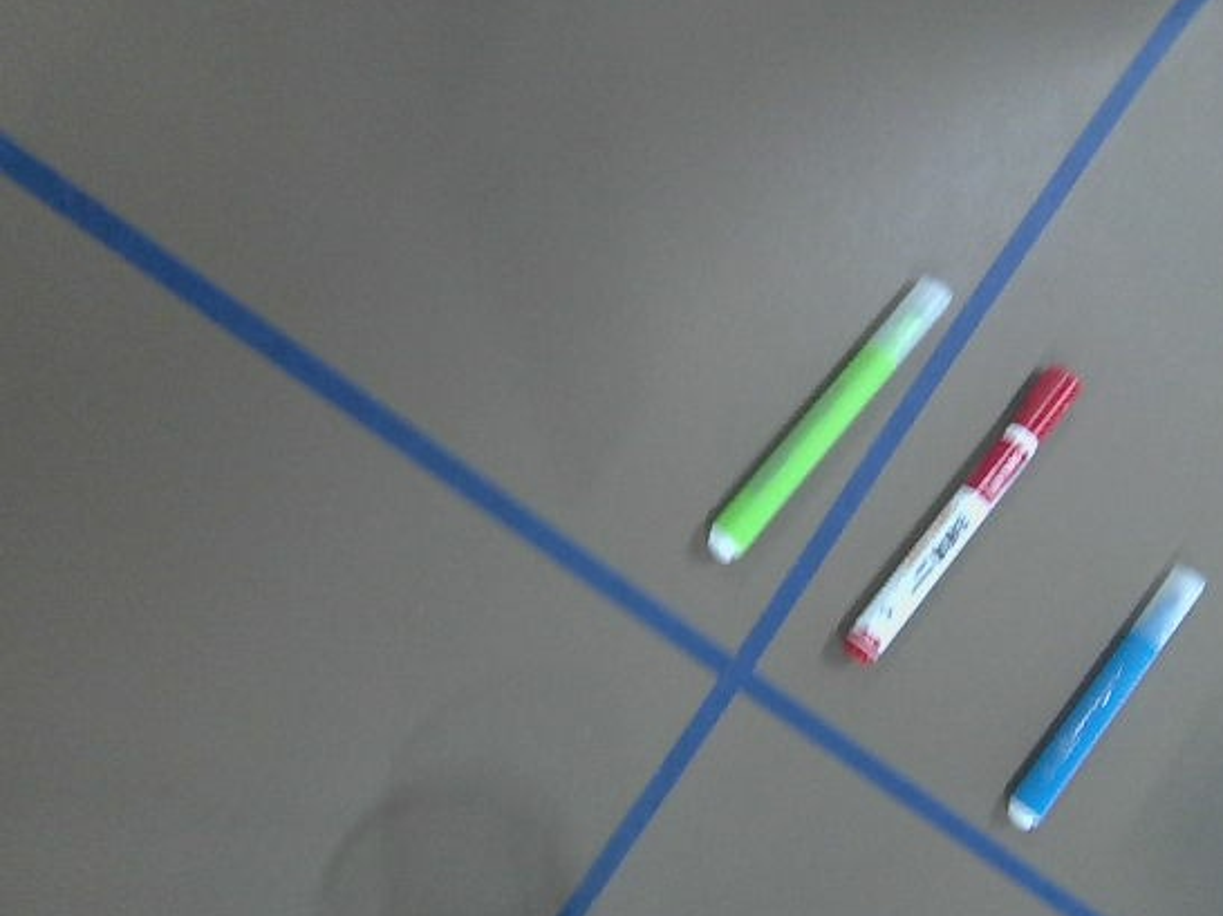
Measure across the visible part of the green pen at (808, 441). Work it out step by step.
Actual span ≈ 14.2 cm
Edge pixels: (712, 556), (941, 284)
Apparent span = √((941 − 712)² + (556 − 284)²) = 356 px
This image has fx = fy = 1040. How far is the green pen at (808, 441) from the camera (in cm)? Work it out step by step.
Distance = focal length × actual span ÷ apparent span = 1040 × 14.2 ÷ 356 = 41.5 cm
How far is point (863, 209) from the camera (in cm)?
40.1
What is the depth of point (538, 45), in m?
0.356
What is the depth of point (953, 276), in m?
0.417
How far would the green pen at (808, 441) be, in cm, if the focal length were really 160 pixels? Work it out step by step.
Distance = focal length × actual span ÷ apparent span = 160 × 14.2 ÷ 356 = 6.4 cm
